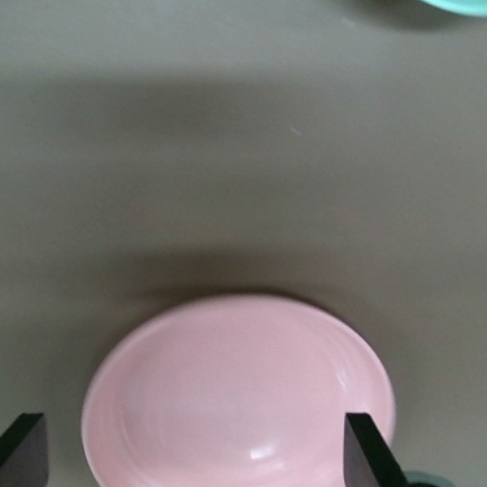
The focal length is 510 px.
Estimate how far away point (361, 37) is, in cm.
25.9
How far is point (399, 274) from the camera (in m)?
0.31
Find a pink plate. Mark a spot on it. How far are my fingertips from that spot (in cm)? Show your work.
Where the fingertips would meet: at (197, 424), depth ≈ 16.4 cm
Pink plate: at (214, 409), depth ≈ 33.9 cm
Forward = object depth − fingertip depth = 33.9 − 16.4 = 17.5 cm
Right of the fingertips ≈ 0.1 cm
Down from the fingertips ≈ 5.6 cm
Total distance = √(forward² + right² + down²) = √(17.5² + 0.1² + 5.6²) = 18.4 cm
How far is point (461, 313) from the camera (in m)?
0.33
